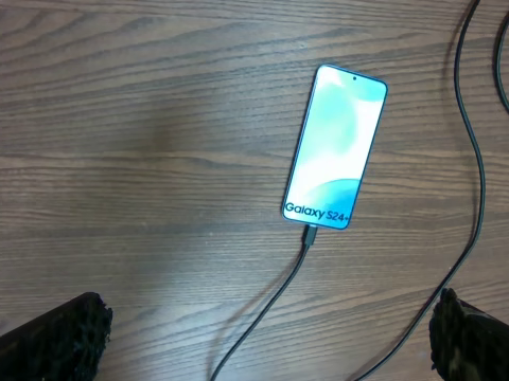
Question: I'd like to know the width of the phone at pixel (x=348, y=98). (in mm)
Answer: 74 mm

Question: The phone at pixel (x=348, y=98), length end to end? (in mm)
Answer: 158 mm

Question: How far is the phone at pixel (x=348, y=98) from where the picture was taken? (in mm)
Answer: 340 mm

